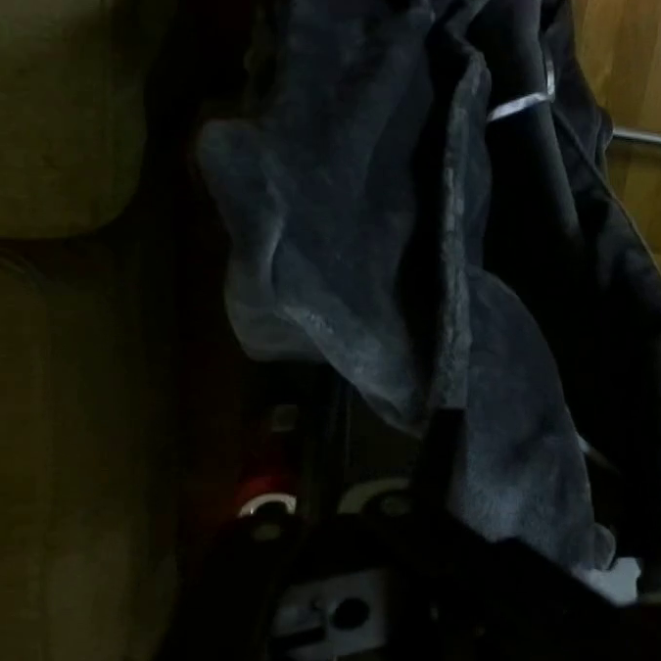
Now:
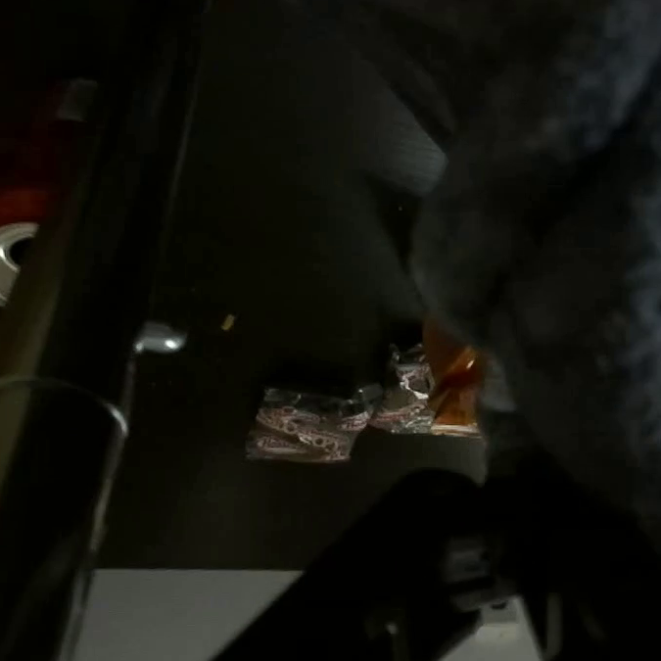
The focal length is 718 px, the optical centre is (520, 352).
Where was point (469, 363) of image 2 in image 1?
hidden
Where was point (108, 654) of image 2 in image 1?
out of view
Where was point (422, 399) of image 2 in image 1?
hidden
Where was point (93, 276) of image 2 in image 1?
[319, 514]
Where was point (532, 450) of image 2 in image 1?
on the gripper
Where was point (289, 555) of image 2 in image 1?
out of view
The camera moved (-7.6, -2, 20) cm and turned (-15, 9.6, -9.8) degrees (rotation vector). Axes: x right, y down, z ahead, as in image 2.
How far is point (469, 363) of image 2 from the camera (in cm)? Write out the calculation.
Same point in image 1: hidden, so can't triangulate
Depth ≈ 43.9 cm
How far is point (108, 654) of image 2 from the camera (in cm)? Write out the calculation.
Same point in image 1: out of view, so can't triangulate
Depth ≈ 95.9 cm
